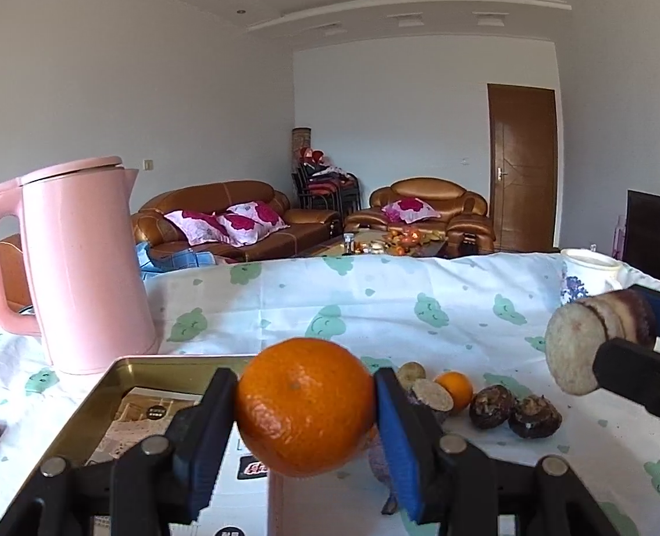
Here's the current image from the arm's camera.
**Question:** Of the point at x=221, y=516 and the point at x=271, y=379, which is a longer way from the camera?
**Answer:** point at x=221, y=516

**Question:** Camera-wise, the point at x=418, y=7 or the point at x=433, y=346, which is closer?
**Answer:** point at x=433, y=346

**Question:** What is the distance between the point at x=433, y=346 and the point at x=221, y=516, measured point to point? (in meters)
**Answer:** 0.28

